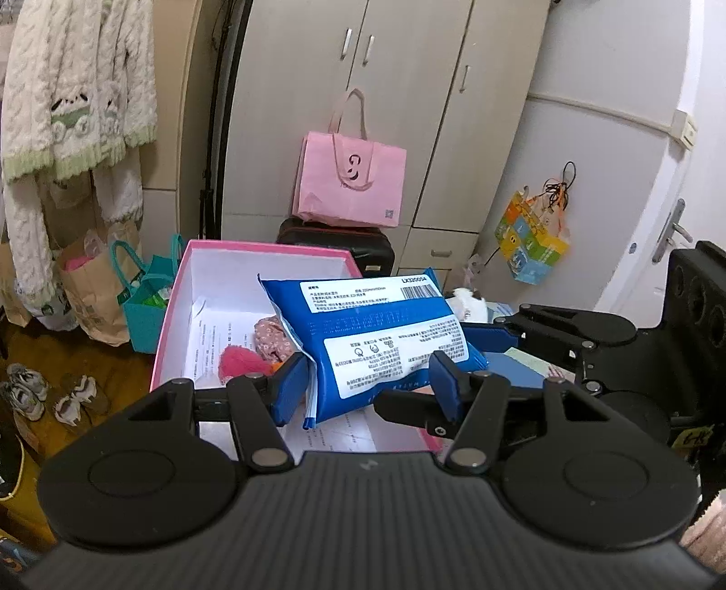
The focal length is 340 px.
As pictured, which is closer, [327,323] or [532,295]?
[327,323]

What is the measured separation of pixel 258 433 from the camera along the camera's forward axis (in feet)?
0.218

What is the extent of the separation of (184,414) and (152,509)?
3.5cm

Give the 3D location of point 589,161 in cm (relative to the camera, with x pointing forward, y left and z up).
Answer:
(85.2, -70.4, 37.5)

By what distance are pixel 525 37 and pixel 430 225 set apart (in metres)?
0.864

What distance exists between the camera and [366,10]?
0.776 m

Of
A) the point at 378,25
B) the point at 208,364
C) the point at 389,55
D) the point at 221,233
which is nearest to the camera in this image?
the point at 208,364

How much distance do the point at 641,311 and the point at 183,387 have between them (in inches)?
50.64

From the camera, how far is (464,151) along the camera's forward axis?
1.148 meters

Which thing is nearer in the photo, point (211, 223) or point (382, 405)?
point (382, 405)

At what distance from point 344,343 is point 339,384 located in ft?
0.069

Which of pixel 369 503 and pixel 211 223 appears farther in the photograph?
pixel 211 223

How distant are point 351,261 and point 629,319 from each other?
1.035m

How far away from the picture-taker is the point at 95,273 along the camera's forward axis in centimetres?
74.3

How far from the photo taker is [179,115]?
2.902ft

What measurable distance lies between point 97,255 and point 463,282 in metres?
1.345

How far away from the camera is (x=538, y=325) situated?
188 millimetres

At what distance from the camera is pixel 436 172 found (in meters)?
1.169

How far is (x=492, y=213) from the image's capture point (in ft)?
4.413

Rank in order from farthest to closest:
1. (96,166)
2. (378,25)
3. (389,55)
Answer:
(389,55)
(378,25)
(96,166)

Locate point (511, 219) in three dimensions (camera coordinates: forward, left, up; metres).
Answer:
(1.087, -0.503, 0.211)

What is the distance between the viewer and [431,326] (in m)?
0.189

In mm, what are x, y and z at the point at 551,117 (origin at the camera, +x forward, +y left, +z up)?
(1011, -684, 602)
